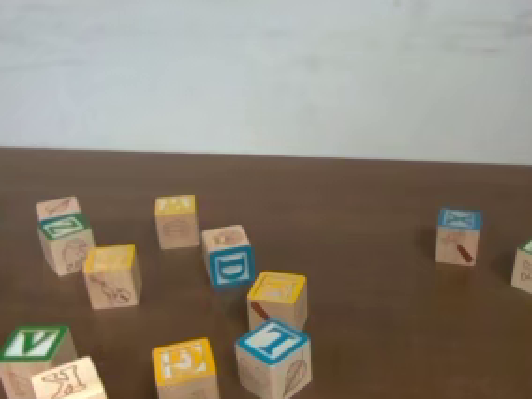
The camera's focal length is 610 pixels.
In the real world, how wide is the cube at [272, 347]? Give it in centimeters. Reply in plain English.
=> Just about 4 cm.
